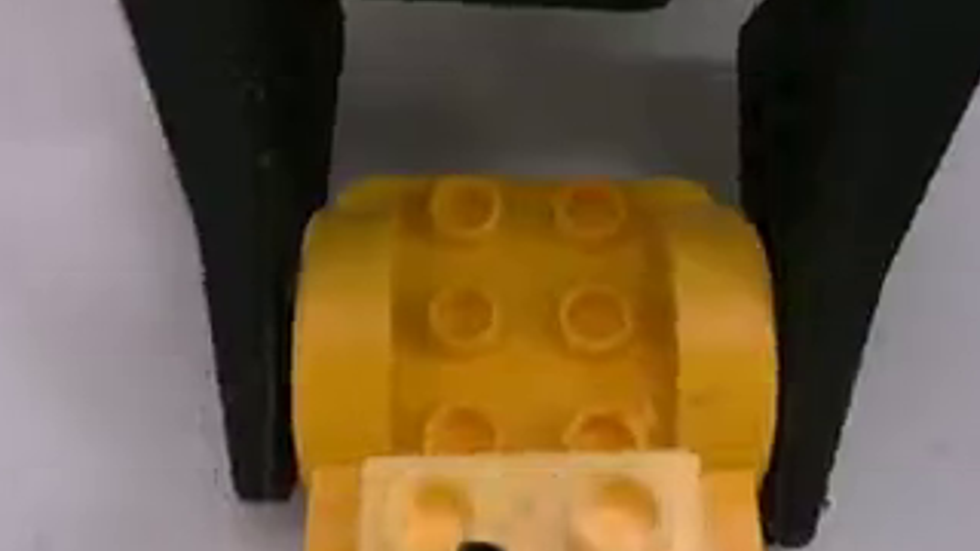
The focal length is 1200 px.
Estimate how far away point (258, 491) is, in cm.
14.5
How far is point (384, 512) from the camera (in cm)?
11.2
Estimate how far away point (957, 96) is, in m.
0.12
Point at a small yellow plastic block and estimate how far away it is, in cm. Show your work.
Pixel: (479, 313)
Edge pixels: (295, 324), (770, 324)
Size in pixels = 770 − 295 = 475 px
Physical size ≈ 5.2 cm
Distance from the camera = focal length × physical size ÷ size in pixels = 1200 × 5.2 ÷ 475 = 13.1 cm
